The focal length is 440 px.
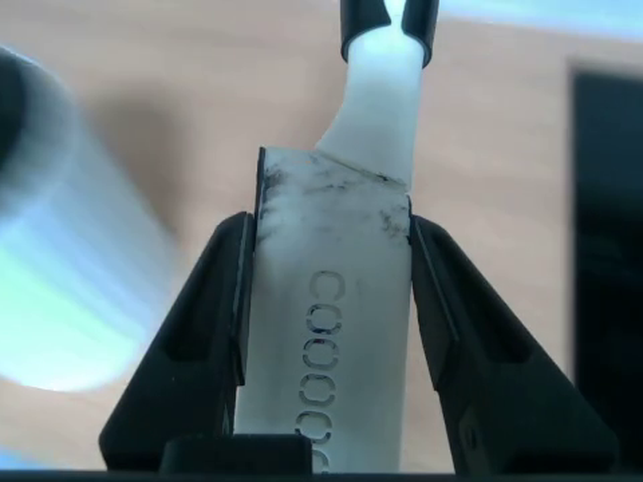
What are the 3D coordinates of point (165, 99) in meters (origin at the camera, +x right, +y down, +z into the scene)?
(-0.190, -0.172, 0.524)

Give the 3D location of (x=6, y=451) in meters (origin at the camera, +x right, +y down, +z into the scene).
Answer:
(-0.241, 0.162, 0.320)

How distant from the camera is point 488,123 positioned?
19.06 inches

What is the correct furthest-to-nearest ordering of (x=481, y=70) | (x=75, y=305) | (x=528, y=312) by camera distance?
(x=481, y=70) > (x=528, y=312) > (x=75, y=305)

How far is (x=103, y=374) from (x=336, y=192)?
29.8 cm

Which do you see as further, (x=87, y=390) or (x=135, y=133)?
(x=135, y=133)

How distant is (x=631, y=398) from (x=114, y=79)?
630 millimetres

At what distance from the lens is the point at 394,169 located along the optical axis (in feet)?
0.450

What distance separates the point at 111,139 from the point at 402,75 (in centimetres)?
43.7

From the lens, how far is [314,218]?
12.7 centimetres

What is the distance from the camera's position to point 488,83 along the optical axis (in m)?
0.510

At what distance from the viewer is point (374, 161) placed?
13.7cm

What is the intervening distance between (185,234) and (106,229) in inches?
6.35

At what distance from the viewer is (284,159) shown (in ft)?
0.438

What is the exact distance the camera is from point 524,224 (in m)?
0.415

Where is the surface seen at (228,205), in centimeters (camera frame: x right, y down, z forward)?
(-9.3, -3.5, 43.3)

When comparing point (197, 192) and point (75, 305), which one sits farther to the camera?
point (197, 192)

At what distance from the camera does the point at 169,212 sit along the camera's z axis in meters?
0.438

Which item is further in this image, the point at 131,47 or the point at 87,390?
the point at 131,47

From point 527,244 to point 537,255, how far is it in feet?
0.043

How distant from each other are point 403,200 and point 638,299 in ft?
1.113

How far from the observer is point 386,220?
0.131 meters

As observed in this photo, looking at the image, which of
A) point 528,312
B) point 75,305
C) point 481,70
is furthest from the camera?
point 481,70
